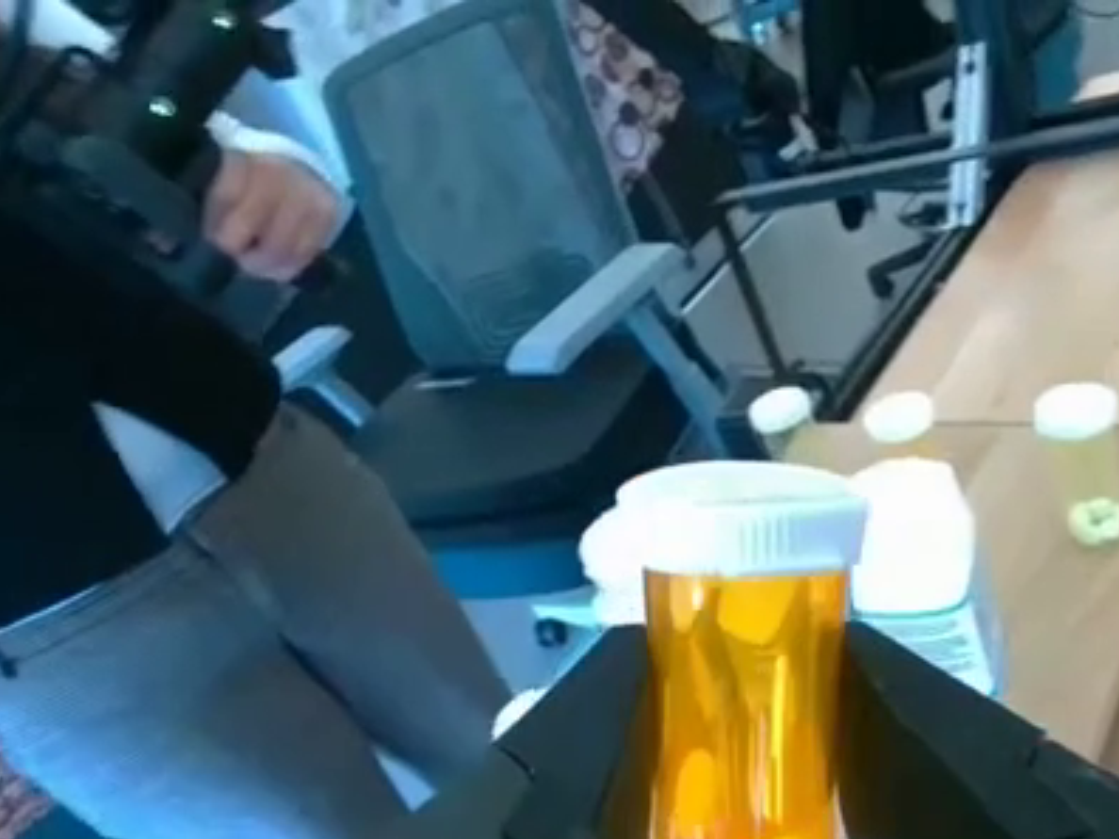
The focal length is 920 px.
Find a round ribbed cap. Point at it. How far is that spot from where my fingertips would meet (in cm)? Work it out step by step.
Where the fingertips would meet: at (756, 653), depth ≈ 10.9 cm
Round ribbed cap: at (736, 521), depth ≈ 8.9 cm
Ahead = object depth − fingertip depth = 8.9 − 10.9 = -2.0 cm
Right of the fingertips ≈ -0.4 cm
Down from the fingertips ≈ -1.6 cm
Straight-line distance = √(ahead² + right² + down²) = √((-2.0)² + (-0.4)² + (-1.6)²) = 2.6 cm
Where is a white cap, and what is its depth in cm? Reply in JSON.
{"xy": [1075, 408], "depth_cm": 32.3}
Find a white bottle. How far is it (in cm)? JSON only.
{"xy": [925, 605], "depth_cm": 28.3}
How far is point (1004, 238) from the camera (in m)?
0.689
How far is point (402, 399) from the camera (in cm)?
150.3
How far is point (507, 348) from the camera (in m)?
1.454
